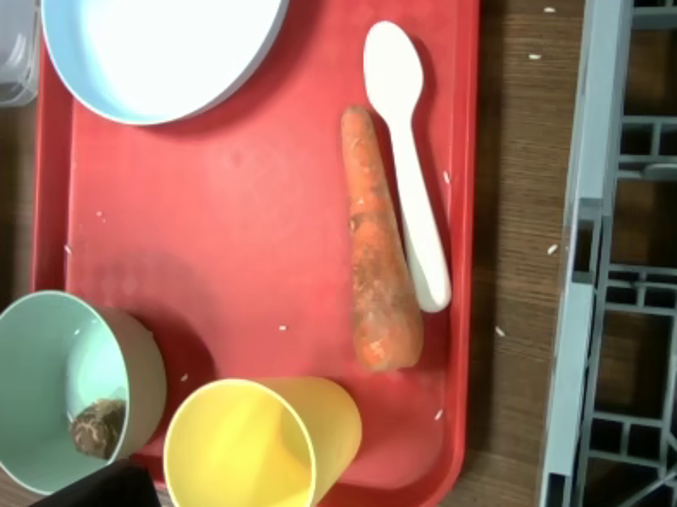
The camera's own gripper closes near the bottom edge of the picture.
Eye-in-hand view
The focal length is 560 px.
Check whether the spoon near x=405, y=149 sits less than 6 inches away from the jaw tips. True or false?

False

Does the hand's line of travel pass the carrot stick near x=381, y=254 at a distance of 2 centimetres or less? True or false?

False

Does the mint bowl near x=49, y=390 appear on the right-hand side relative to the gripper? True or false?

False

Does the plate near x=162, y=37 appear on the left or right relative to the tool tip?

Left

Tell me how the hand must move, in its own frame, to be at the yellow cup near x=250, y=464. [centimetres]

Left: 8.7 centimetres, down: 13.6 centimetres and forward: 15.5 centimetres

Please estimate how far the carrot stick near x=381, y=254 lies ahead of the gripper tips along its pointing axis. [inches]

7.6 inches

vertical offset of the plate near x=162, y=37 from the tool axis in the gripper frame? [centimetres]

Up: 6.8 centimetres

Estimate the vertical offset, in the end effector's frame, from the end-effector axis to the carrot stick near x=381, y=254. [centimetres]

Down: 3.3 centimetres

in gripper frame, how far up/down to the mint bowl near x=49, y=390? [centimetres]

Down: 14.7 centimetres

